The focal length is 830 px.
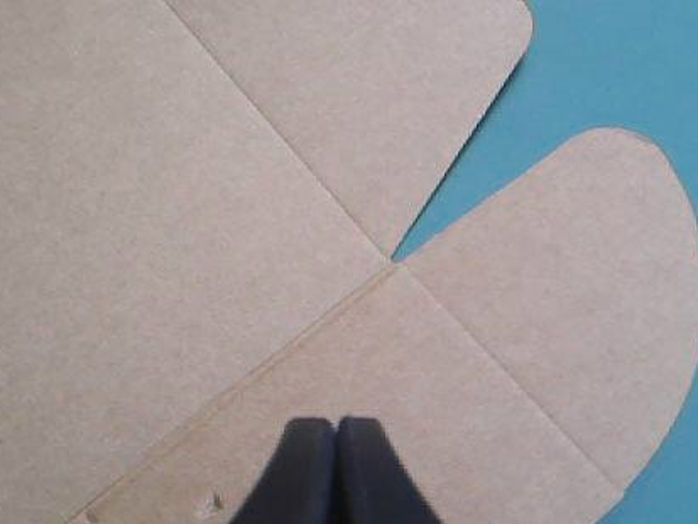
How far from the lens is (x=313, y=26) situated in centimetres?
31.0

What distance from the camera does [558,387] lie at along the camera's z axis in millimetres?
266

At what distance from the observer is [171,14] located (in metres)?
0.31

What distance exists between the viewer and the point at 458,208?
288 mm

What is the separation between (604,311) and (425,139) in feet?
0.28

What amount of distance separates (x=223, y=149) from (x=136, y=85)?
41 millimetres

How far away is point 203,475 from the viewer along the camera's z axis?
25.3 centimetres

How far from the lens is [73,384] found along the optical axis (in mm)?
264

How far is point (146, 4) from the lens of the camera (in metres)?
0.31

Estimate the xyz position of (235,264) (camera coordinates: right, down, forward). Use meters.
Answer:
(-0.038, 0.001, 0.277)

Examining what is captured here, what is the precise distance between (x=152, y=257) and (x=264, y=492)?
19.3 cm

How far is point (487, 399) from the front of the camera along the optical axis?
0.864 ft

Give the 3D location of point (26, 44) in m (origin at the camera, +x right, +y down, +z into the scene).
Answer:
(-0.117, -0.078, 0.300)

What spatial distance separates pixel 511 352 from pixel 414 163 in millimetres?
73

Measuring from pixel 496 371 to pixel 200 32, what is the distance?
16.2 centimetres

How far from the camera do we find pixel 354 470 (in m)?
0.10

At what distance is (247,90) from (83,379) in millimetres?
116

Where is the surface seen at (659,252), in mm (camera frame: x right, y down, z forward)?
(102, -3, 280)
